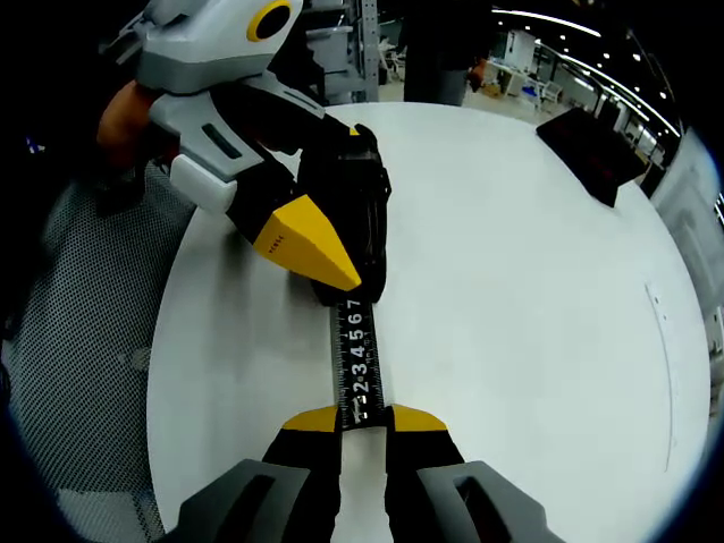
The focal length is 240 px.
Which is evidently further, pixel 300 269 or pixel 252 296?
pixel 252 296

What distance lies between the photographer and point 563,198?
22.3 centimetres

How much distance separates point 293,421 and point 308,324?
7.8 centimetres

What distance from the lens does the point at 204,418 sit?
0.378 ft

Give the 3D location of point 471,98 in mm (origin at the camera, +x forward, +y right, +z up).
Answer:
(2405, 1470, 2410)

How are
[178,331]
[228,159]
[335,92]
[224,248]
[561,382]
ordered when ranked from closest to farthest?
[228,159]
[561,382]
[178,331]
[224,248]
[335,92]

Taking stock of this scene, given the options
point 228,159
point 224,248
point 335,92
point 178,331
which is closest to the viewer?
point 228,159

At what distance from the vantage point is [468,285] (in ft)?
0.534

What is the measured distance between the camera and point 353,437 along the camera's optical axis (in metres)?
0.112

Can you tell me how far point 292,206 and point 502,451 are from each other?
0.180 metres

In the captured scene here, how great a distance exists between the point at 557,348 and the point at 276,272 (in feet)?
0.736

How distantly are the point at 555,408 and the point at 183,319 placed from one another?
29.5 cm

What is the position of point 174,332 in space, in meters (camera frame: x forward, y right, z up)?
(0.152, -0.158, -0.048)

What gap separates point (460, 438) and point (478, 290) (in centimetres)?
10.2

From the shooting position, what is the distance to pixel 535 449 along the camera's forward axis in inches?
3.63

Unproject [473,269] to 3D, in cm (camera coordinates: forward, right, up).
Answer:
(17.0, 8.5, 0.3)

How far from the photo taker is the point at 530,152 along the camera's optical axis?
0.289 metres

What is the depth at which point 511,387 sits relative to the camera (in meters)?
0.120

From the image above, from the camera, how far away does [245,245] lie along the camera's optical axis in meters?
0.198

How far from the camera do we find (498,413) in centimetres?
11.2

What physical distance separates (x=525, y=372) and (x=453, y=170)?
0.720ft

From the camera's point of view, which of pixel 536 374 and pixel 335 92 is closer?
pixel 536 374

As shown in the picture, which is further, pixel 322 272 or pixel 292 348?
pixel 292 348
